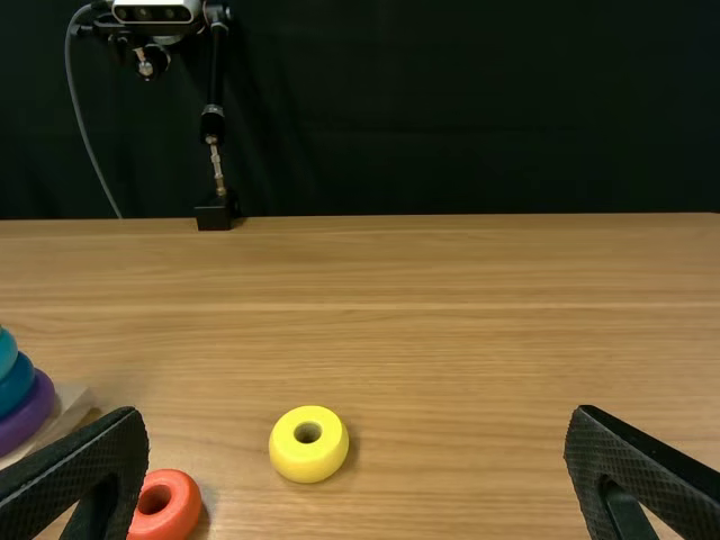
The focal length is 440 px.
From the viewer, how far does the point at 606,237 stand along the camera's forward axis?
536mm

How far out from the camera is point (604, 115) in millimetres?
642

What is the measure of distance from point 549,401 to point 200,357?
0.275 meters

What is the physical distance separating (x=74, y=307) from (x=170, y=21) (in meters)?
0.306

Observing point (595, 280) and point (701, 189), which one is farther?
point (701, 189)

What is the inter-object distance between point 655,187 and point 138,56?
757mm

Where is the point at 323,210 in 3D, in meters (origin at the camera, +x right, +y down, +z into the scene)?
(-0.051, -0.105, 0.756)

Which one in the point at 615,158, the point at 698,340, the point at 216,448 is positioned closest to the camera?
the point at 216,448

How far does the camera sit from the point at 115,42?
45.1cm

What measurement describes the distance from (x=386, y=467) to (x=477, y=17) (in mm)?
596

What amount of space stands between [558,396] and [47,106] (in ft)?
2.732

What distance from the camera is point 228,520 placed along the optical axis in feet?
0.793

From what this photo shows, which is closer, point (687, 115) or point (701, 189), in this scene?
point (687, 115)

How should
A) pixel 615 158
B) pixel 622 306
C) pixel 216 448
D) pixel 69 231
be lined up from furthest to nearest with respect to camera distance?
pixel 615 158 > pixel 69 231 > pixel 622 306 > pixel 216 448

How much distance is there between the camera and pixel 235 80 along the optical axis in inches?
26.31

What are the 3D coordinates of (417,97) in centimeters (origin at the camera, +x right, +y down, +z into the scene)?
(9.8, -26.3, 65.4)

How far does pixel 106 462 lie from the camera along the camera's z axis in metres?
0.081

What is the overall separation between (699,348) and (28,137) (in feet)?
3.135

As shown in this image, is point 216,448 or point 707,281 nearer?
point 216,448

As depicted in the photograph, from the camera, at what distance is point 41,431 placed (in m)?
0.273

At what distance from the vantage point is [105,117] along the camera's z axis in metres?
0.698

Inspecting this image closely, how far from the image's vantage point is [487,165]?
0.692m

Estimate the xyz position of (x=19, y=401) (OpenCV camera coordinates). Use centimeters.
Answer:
(-20.4, 7.9, 26.5)
